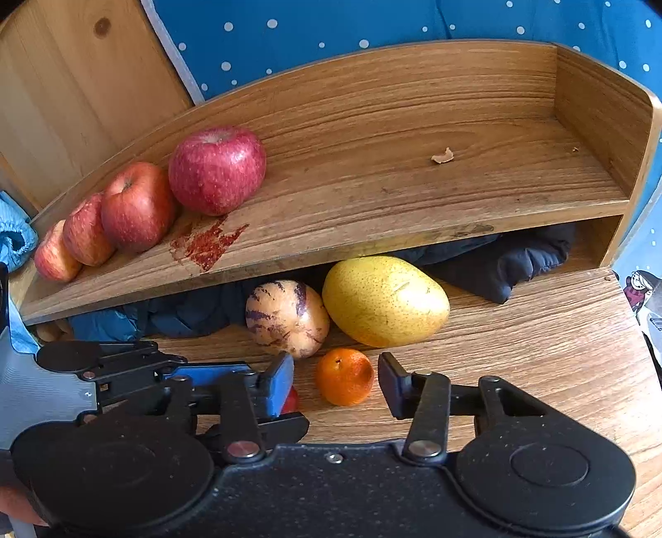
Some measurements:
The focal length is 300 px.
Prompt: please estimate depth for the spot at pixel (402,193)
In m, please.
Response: 0.170m.

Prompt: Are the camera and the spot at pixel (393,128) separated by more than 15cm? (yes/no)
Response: Yes.

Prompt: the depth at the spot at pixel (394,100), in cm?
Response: 18.9cm.

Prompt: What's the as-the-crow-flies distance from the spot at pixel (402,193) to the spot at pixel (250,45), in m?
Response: 0.148m.

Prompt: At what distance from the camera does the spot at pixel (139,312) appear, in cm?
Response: 22.3cm.

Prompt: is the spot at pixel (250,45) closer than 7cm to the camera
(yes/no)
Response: No.

